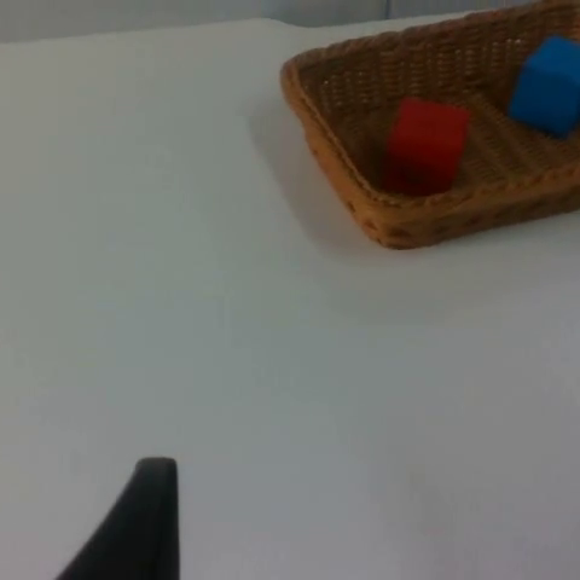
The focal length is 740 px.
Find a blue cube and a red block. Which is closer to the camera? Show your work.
Blue cube: at (546, 97), depth ≈ 57.2 cm
Red block: at (425, 145), depth ≈ 51.4 cm
Depths: 51.4 < 57.2
Closer to the camera: red block
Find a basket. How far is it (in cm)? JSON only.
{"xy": [344, 90], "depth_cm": 60.0}
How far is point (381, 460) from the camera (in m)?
0.427
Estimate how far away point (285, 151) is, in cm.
60.6
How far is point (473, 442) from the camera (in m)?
0.434
